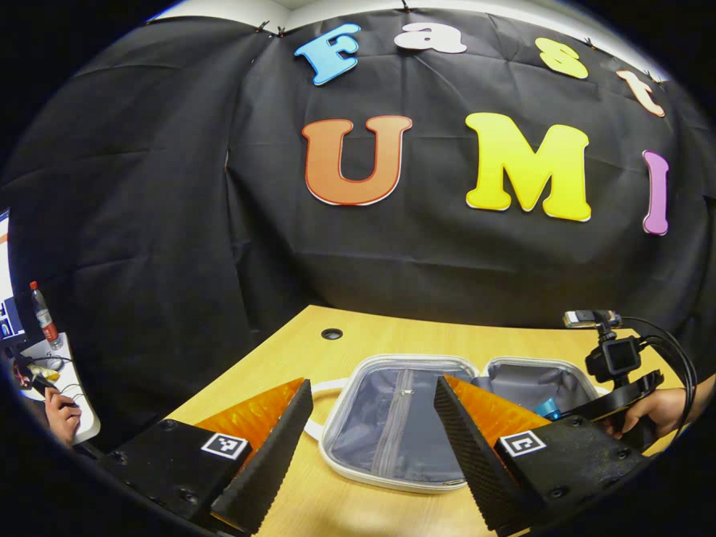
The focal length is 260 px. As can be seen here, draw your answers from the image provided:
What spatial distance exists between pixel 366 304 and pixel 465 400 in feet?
1.906

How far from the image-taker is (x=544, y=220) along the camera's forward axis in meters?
0.474

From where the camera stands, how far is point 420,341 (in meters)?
0.534

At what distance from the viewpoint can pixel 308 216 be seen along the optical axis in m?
0.682

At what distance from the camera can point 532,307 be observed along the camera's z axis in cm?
53.9

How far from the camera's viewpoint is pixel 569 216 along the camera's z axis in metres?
0.444

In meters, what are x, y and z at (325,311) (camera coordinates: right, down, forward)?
(-0.090, 0.134, 0.693)

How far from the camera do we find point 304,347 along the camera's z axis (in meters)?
0.507

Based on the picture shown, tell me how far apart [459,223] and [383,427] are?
0.496m

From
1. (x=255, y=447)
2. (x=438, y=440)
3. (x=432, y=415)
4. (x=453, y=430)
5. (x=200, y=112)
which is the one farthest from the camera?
(x=200, y=112)

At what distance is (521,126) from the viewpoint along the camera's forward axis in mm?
435

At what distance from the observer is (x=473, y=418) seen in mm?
86

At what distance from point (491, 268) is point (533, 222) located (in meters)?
0.166

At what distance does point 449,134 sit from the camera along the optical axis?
511 millimetres

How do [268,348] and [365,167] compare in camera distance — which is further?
[365,167]

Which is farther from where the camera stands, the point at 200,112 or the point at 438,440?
the point at 200,112

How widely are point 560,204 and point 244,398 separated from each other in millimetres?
787

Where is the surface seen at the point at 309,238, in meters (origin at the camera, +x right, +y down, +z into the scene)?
(-0.134, -0.093, 0.693)

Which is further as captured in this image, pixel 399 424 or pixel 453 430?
pixel 399 424

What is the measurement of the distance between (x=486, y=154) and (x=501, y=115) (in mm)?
140

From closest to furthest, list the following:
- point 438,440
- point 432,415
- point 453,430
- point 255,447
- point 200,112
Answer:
point 255,447 < point 453,430 < point 438,440 < point 432,415 < point 200,112

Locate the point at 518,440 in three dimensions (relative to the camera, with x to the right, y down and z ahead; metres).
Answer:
(0.054, 0.068, 0.055)

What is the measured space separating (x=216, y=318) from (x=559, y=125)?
111.8 cm
